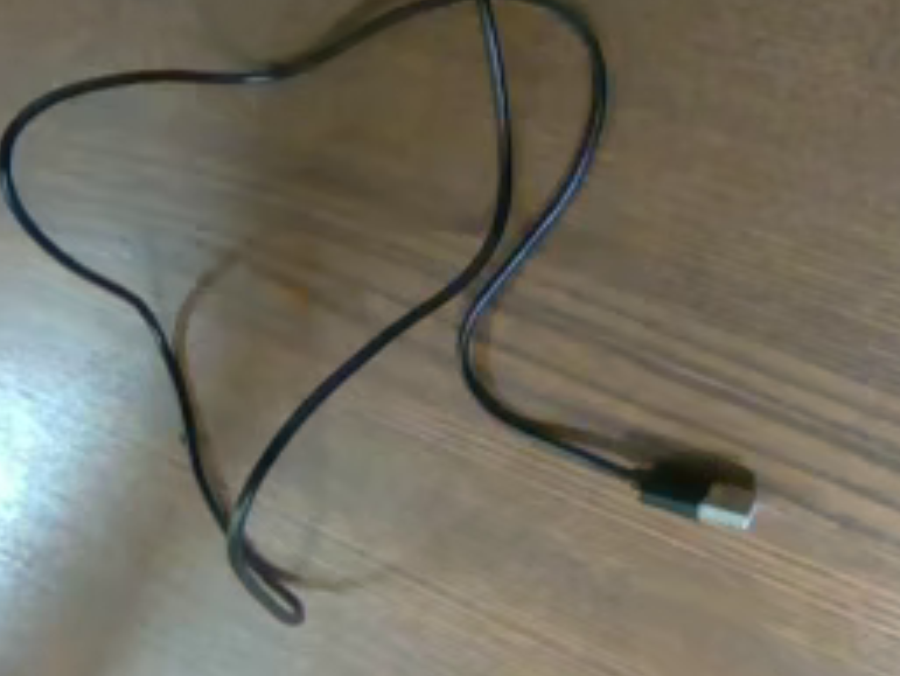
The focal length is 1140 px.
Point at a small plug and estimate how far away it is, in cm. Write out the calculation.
Position in the image: (695, 488)
Endpoints: (639, 473), (754, 502)
Size in pixels = sqrt((754 - 639)^2 + (502 - 473)^2) = 119 px
Real size: about 3.1 cm
Distance from the camera = focal length * real size / size in pixels = 1140 * 3.1 / 119 = 29.7 cm
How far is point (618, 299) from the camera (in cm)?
30.8
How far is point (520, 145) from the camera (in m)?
0.315
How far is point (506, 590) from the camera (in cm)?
33.4
